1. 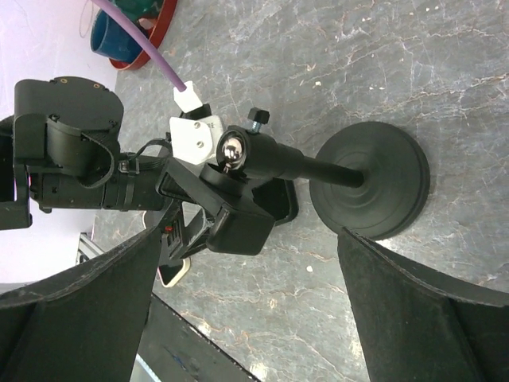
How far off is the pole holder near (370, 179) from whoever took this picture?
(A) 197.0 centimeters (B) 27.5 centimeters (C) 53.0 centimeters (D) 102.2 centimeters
B
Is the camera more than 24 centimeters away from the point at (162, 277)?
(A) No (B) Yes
B
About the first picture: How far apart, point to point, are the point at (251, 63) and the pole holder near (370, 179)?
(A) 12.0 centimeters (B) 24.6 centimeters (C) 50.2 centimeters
B
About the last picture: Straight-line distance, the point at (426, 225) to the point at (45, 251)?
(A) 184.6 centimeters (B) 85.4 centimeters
B
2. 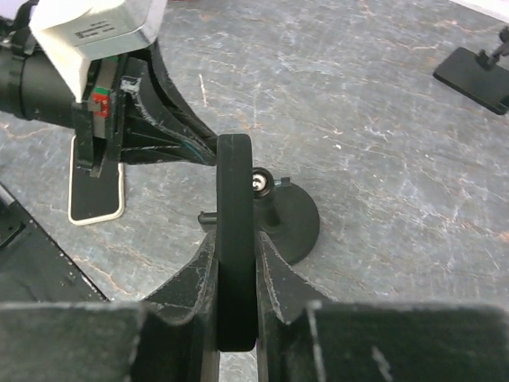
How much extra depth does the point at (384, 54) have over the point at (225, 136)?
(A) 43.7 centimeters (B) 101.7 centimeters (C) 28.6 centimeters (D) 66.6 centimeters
A
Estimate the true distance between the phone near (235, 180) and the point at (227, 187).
0.3 centimeters
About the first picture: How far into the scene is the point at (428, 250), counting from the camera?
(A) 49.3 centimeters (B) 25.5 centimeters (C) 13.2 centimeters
B
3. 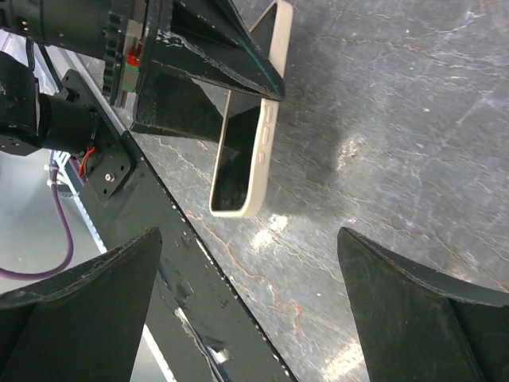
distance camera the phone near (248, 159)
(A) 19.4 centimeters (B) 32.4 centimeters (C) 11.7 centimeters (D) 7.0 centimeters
A
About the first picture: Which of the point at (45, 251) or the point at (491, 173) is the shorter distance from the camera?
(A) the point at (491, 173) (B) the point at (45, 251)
A
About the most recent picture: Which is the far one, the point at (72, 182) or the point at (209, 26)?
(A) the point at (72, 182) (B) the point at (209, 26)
A
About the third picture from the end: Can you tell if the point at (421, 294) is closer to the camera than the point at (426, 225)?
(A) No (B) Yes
B
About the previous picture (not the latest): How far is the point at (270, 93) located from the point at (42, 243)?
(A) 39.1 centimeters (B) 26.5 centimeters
A
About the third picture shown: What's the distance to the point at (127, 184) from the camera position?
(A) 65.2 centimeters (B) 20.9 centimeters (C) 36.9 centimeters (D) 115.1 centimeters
C
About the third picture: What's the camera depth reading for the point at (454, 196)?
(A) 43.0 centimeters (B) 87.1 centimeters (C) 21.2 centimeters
C
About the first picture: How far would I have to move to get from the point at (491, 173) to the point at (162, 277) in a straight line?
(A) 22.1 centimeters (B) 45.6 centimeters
B
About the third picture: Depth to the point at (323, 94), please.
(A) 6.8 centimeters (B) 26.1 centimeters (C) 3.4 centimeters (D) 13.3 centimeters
B
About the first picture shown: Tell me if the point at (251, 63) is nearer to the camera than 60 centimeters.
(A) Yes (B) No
A
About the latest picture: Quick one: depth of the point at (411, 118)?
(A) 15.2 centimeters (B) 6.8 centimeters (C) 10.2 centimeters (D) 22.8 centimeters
D
